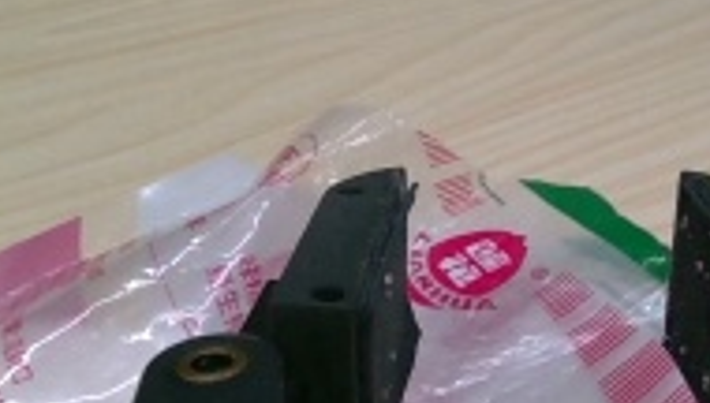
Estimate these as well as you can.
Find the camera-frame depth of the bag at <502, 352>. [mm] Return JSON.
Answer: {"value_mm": 165}
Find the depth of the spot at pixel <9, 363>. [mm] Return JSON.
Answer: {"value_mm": 158}
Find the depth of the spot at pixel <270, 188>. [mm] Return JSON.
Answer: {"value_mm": 171}
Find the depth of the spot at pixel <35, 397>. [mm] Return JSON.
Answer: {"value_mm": 154}
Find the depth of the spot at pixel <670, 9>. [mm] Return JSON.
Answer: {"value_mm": 321}
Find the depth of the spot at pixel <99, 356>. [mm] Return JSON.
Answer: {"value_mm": 159}
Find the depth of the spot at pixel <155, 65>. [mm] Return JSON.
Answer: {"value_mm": 291}
